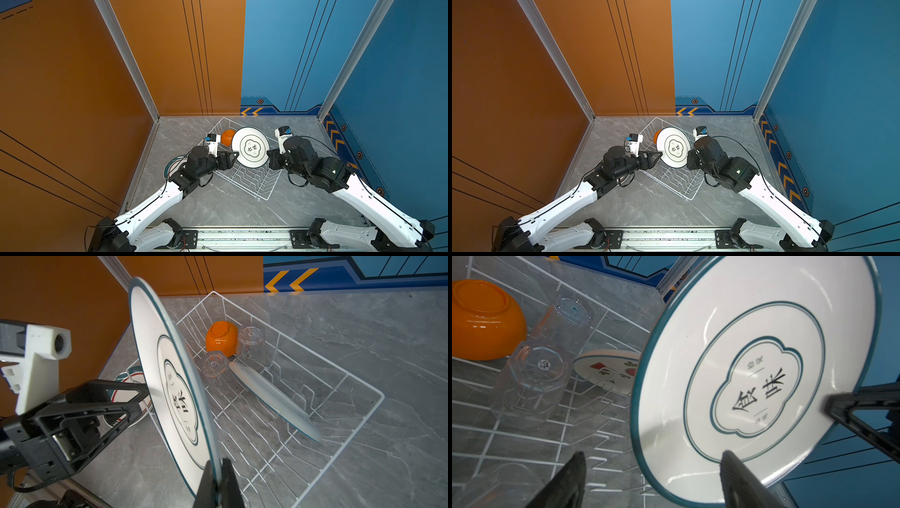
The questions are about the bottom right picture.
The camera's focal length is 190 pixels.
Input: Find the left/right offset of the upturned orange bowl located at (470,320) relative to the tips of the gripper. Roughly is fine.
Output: 22 cm left
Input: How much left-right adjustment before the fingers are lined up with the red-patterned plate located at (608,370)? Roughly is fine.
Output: 7 cm left
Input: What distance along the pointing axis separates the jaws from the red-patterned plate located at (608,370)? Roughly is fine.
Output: Around 20 cm
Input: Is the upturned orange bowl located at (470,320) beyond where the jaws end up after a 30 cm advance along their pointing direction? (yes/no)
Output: No
